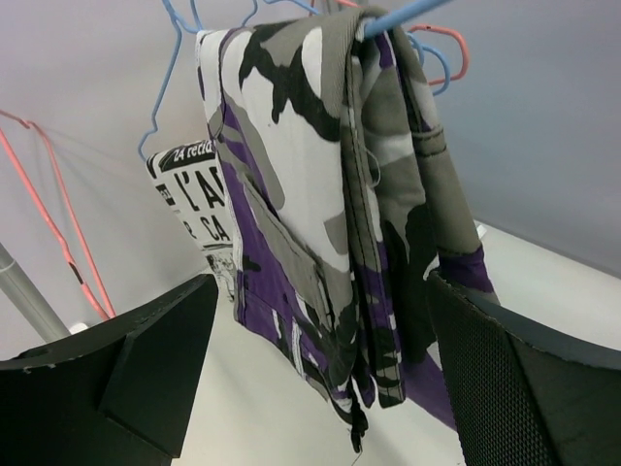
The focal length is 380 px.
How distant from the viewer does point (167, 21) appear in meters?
0.531

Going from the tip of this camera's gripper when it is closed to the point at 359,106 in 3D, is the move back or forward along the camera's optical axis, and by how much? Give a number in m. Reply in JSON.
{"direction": "back", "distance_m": 0.035}

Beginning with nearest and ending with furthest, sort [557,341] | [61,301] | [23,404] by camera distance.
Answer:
[23,404]
[557,341]
[61,301]

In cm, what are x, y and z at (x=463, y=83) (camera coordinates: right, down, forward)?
(22.3, -22.7, 56.9)

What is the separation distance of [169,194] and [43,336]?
21.2 cm

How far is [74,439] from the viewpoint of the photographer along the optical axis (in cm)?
6.9

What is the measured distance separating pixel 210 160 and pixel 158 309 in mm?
344

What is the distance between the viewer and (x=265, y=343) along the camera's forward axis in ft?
1.752

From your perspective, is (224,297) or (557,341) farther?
(224,297)

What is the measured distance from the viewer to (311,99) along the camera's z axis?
0.119 m

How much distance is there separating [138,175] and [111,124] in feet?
0.274

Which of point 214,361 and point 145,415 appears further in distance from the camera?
point 214,361

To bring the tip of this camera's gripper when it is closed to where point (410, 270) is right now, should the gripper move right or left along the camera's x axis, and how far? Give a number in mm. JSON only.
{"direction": "right", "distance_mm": 35}

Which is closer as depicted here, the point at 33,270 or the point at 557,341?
the point at 557,341

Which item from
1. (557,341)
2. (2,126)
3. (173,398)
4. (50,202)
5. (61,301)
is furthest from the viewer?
(61,301)

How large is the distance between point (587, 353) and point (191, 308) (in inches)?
4.14

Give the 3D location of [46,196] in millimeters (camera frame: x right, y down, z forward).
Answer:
(-375, -51, 522)

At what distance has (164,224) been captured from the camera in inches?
25.36

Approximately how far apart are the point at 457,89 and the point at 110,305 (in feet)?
2.140

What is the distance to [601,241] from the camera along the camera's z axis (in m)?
0.517

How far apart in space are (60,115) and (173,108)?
15.0 centimetres

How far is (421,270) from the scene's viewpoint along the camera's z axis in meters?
0.142

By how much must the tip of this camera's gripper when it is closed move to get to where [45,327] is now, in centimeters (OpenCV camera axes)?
(-28.8, 8.1, 24.9)

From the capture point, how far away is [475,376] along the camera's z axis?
10.1 cm

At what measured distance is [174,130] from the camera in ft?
1.955

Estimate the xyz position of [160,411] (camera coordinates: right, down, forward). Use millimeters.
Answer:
(-41, 47, 100)

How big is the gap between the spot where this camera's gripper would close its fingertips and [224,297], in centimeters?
50.6
